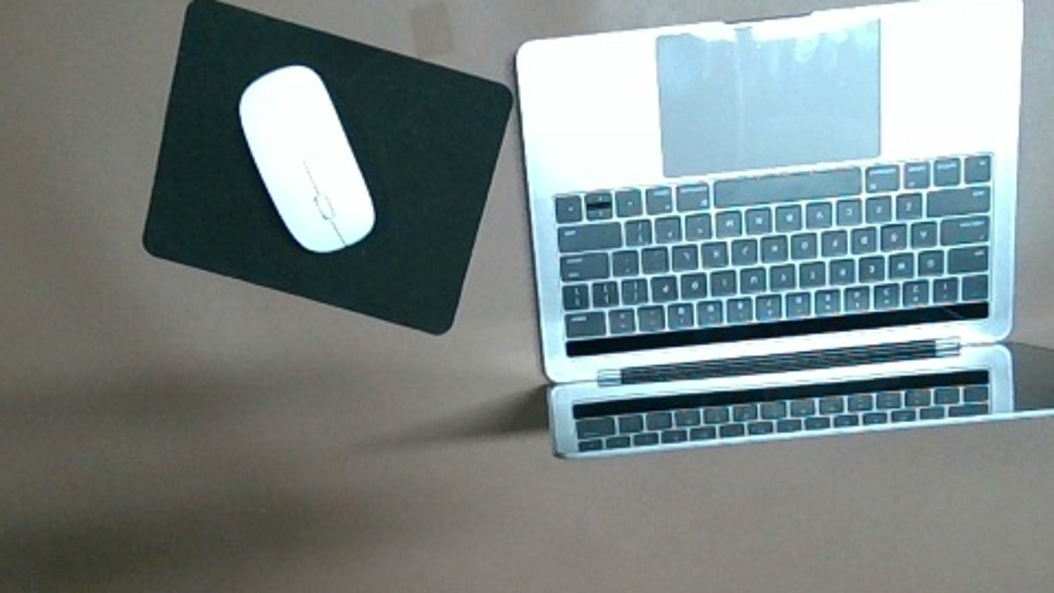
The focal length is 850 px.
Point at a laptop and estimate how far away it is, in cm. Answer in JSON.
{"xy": [771, 200], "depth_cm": 52.7}
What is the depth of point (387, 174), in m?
0.533
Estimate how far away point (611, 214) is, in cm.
53.0
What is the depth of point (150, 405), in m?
0.571
